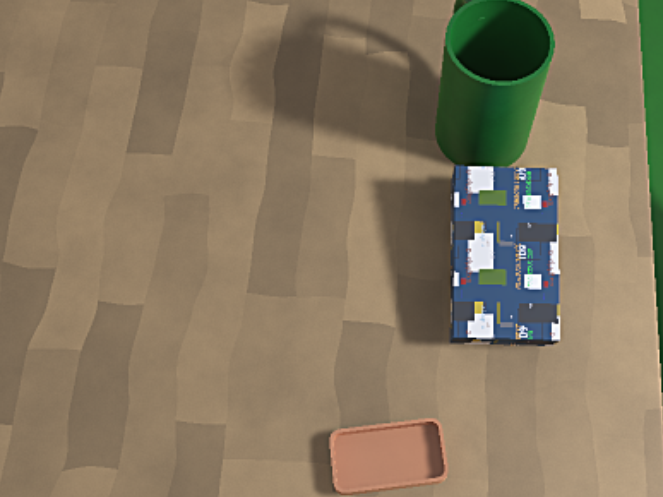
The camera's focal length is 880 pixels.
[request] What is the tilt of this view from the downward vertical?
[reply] 25°
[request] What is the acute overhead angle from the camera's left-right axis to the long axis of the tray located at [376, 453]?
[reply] 5°
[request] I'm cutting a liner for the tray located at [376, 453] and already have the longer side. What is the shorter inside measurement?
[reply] 36 mm
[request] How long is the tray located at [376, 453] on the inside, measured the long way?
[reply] 68 mm
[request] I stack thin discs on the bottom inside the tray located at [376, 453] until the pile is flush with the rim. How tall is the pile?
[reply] 8 mm
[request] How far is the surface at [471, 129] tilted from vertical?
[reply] 0°
